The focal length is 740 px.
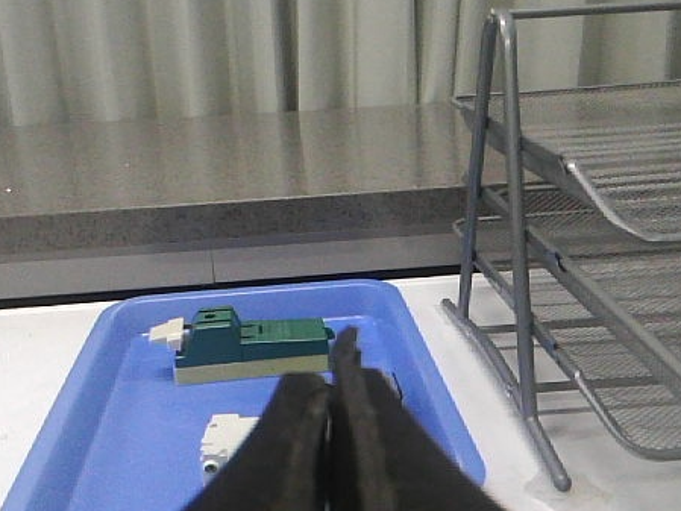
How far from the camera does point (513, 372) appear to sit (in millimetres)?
556

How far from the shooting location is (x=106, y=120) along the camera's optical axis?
1.31 metres

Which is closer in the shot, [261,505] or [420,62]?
[261,505]

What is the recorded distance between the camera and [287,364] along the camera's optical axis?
0.58 meters

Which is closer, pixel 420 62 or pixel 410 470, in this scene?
pixel 410 470

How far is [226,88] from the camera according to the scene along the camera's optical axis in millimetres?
1344

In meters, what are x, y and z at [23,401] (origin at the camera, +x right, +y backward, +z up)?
(-0.241, -0.566, -0.111)

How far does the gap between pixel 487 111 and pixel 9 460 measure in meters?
0.41

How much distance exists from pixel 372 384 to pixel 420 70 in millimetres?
1288

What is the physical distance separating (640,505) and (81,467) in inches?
13.17

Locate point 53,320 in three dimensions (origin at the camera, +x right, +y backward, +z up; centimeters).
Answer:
(-27.3, -70.7, -6.2)

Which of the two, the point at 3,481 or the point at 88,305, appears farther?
the point at 88,305

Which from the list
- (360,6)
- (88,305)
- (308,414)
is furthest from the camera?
(360,6)

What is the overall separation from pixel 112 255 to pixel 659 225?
1.717 feet

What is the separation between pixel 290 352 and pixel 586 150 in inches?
10.88

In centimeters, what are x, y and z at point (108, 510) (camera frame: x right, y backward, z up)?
(-13.5, -43.4, -14.8)

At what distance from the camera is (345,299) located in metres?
0.68

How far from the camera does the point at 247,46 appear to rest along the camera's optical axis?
51.18 inches

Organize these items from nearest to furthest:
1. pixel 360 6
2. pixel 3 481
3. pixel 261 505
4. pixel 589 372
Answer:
pixel 261 505, pixel 3 481, pixel 589 372, pixel 360 6

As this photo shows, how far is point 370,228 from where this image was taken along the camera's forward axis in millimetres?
752

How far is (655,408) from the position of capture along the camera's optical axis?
1.653ft

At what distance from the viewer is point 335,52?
1.34 meters

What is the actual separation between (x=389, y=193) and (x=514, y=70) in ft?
0.94
